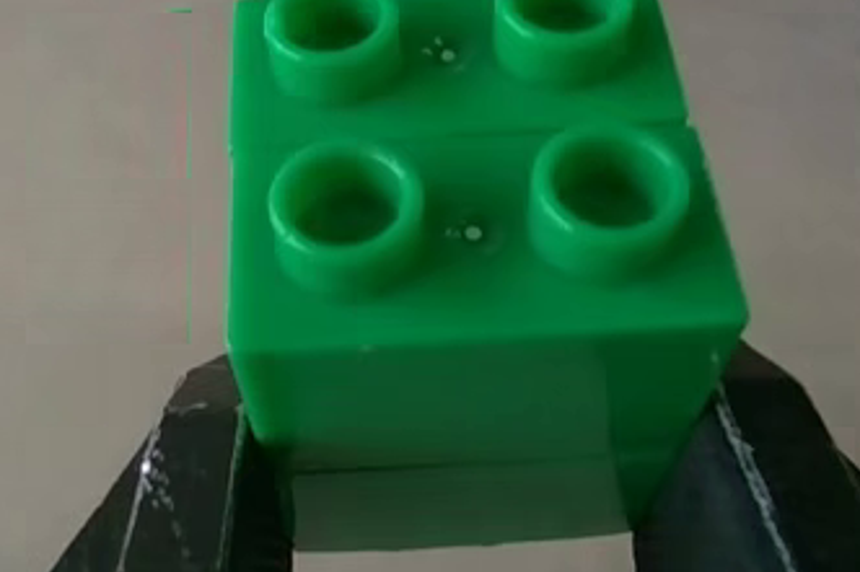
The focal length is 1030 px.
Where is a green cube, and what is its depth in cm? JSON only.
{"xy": [488, 275], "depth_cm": 6.9}
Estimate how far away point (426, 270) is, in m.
0.07
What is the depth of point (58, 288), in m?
0.14
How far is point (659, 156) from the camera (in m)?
0.07
